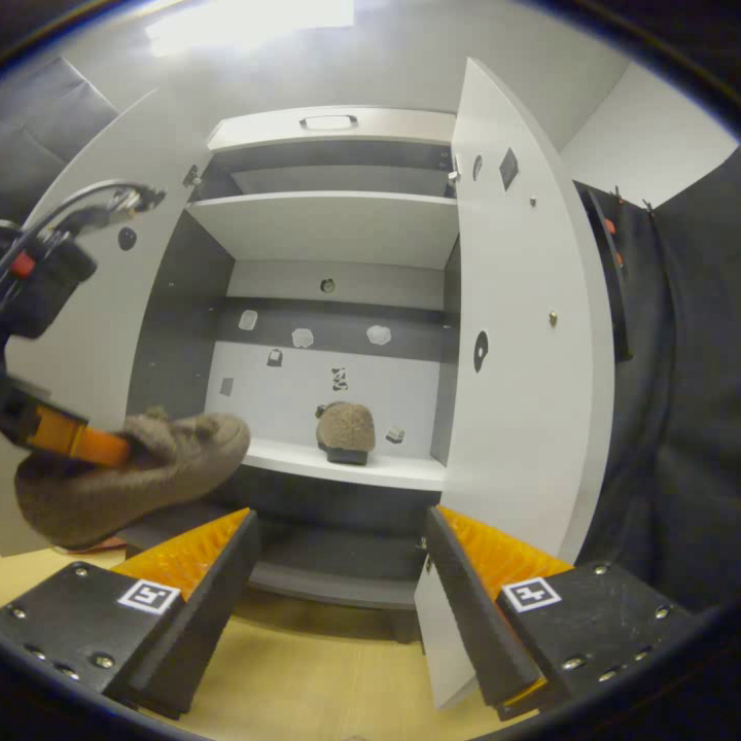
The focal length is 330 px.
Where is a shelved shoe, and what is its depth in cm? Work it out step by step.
Location: (345, 429)
Edges: (316, 433), (375, 433)
Apparent size = 375 − 316 = 59 px
True size ≈ 8.0 cm
Depth = focal length × true size ÷ apparent size = 330 × 8.0 ÷ 59 = 44.7 cm
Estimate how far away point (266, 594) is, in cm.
45.5
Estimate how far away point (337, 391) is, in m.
0.681
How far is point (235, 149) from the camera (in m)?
0.486
